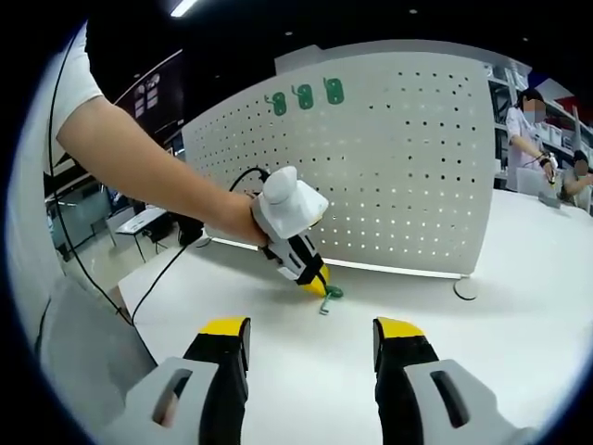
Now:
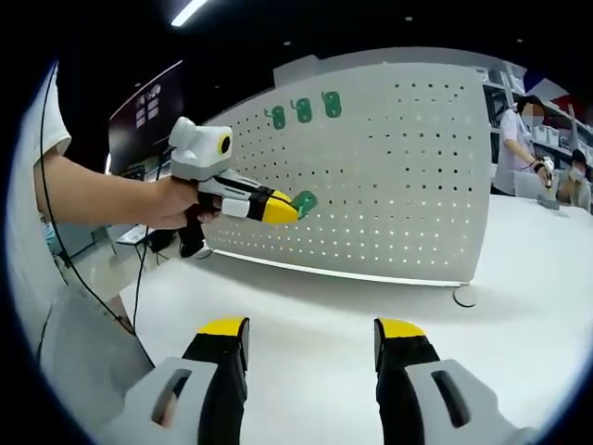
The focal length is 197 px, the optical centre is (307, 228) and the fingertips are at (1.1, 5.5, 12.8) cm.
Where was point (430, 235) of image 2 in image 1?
[431, 226]
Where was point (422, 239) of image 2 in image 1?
[423, 229]
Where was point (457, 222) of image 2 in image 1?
[459, 214]
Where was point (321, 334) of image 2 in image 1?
[320, 326]
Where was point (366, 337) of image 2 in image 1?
[365, 330]
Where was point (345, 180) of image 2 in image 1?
[346, 167]
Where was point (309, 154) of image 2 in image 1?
[309, 141]
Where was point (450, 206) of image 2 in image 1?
[453, 196]
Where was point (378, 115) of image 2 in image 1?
[380, 103]
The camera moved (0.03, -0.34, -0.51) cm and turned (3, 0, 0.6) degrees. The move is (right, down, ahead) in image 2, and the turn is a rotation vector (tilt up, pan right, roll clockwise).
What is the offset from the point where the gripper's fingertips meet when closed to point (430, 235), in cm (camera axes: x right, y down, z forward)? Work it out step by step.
Match in image 1: (431, 226)
Lens distortion: too large to triangulate
Depth by eye ≈ 27.1 cm
Right of the camera ≈ 19.7 cm
Down from the camera ≈ 1.3 cm
From the fingertips = (right, down, depth) - fingertips = (19.7, 1.3, 27.1) - (1.1, 5.5, 12.8) = (18.6, -4.2, 14.3) cm
Between the fingers? no
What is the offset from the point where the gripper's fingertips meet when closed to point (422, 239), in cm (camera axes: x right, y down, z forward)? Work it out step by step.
Match in image 1: (423, 229)
Lens distortion: too large to triangulate
Depth by eye ≈ 28.1 cm
Right of the camera ≈ 18.7 cm
Down from the camera ≈ 1.9 cm
From the fingertips = (right, down, depth) - fingertips = (18.7, 1.9, 28.1) - (1.1, 5.5, 12.8) = (17.6, -3.6, 15.3) cm
Between the fingers? no
